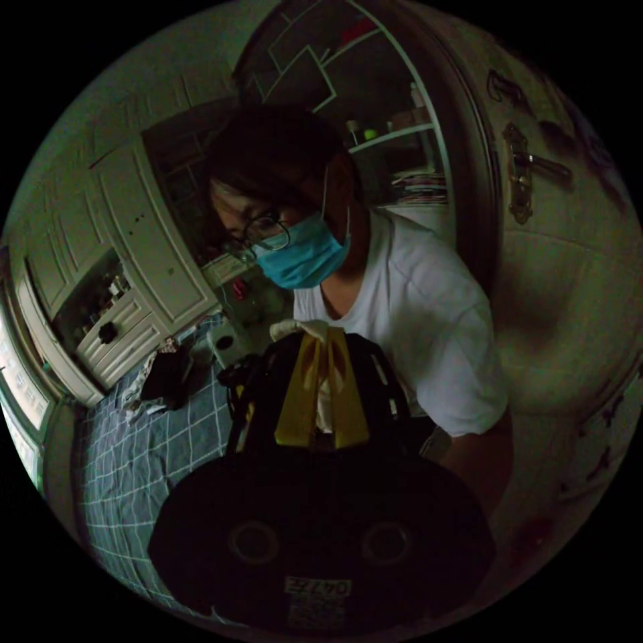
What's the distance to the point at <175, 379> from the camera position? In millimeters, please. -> About 967 mm.
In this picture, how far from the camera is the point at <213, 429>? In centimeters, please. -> About 74.0 cm.
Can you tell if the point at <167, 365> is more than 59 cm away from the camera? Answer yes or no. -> Yes.
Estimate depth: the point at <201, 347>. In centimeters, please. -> About 127.7 cm.
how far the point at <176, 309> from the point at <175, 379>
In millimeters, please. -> About 811 mm.
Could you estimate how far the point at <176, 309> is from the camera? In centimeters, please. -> About 144.0 cm.
